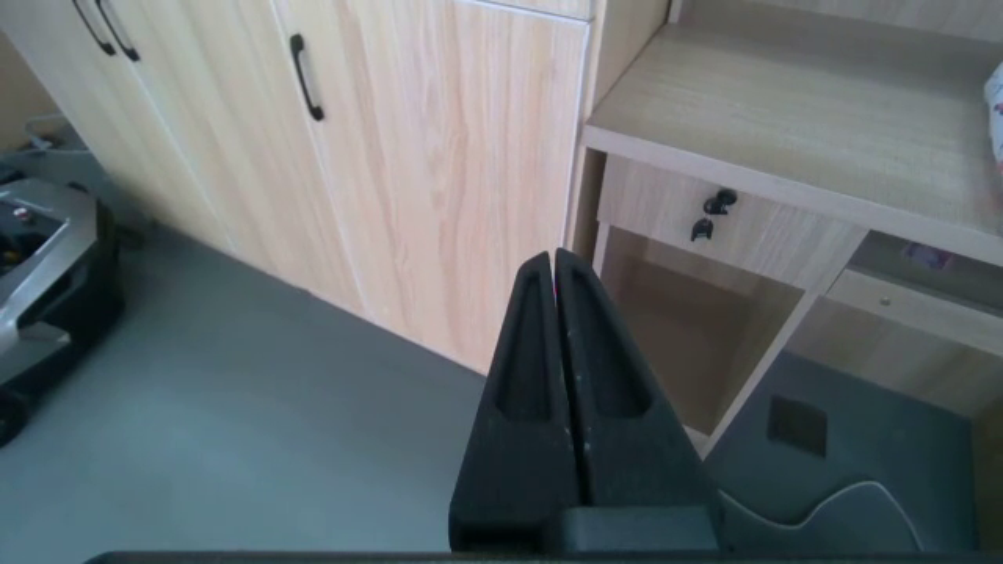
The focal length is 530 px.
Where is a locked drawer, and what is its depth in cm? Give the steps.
Location: (785, 243)
Opposite edges: (602, 191), (844, 261)
Size in the image = √((844 − 602)² + (261 − 191)²) = 252 px
Physical size ≈ 25.4 cm
Depth = focal length × physical size / size in the image = 530 × 25.4 / 252 = 53.4 cm
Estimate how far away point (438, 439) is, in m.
0.939
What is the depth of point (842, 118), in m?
0.550
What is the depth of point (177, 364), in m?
1.033
